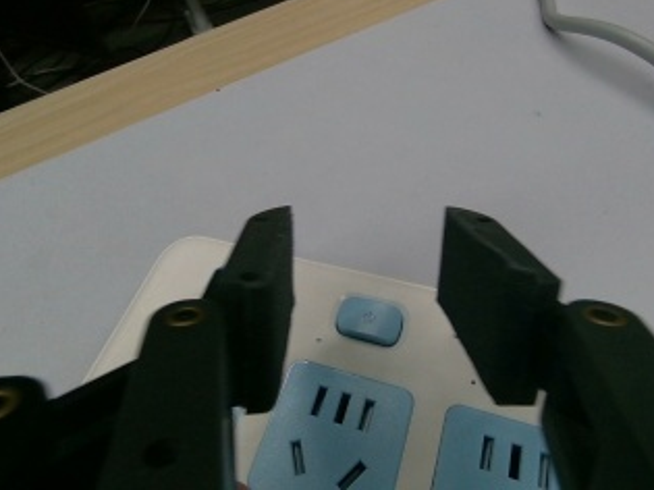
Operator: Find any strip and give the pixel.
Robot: (424,351)
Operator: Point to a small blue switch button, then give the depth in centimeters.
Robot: (370,320), 12.7cm
